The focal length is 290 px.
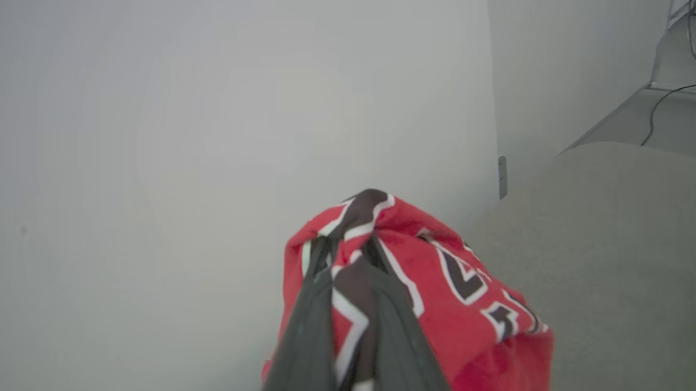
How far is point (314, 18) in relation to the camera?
1.272 ft

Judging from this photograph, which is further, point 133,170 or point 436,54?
point 436,54

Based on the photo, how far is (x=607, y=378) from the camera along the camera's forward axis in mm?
296

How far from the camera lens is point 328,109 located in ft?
1.45

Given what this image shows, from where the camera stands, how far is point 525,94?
2.162 ft

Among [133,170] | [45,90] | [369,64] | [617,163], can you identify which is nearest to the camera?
[45,90]

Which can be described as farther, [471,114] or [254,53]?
[471,114]

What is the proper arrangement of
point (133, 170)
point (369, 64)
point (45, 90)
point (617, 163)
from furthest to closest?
point (617, 163) → point (369, 64) → point (133, 170) → point (45, 90)

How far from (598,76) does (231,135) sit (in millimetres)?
1002

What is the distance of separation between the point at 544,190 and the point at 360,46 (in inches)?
17.60

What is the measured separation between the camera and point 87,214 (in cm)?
34.1

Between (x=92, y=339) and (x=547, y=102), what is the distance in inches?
39.97

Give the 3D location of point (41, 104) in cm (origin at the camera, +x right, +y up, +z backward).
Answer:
(-32.0, 9.5, -28.7)

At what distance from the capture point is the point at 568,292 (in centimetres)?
38.2

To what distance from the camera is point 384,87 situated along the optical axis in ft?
1.56

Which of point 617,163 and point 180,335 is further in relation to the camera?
point 617,163

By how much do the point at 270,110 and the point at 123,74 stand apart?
169 millimetres

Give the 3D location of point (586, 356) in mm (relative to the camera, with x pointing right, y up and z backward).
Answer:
(268, -182, -318)

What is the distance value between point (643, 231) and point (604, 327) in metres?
0.19

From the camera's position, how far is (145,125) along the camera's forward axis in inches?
13.35

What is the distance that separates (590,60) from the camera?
745 millimetres

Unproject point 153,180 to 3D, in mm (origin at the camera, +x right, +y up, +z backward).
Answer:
(-245, 19, -364)

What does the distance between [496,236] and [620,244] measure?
17.0cm
